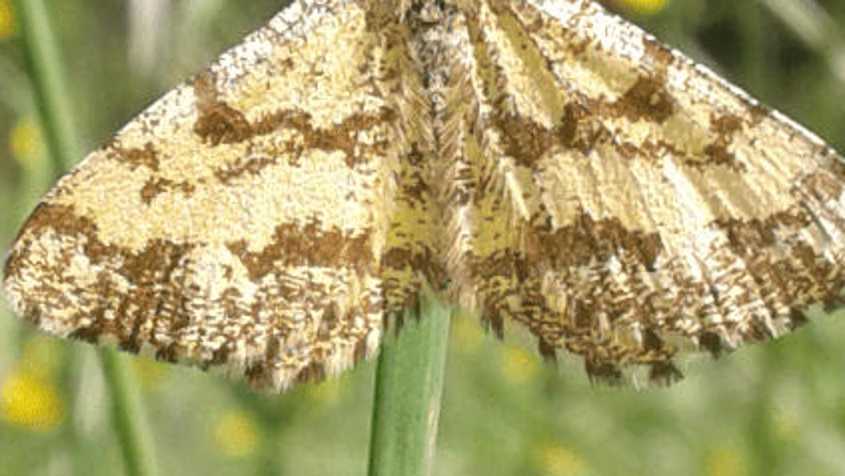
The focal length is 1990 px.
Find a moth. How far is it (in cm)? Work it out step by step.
Position in the image: (450, 157)
Edges: (60, 181), (840, 157)
Size in pixels = sqrt((840 - 60)^2 + (181 - 157)^2) = 780 px
True size ≈ 2.3 cm
Distance from the camera = focal length * true size / size in pixels = 1990 * 2.3 / 780 = 5.9 cm
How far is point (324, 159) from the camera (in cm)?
6.2
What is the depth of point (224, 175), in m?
0.060
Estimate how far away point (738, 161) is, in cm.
6.0
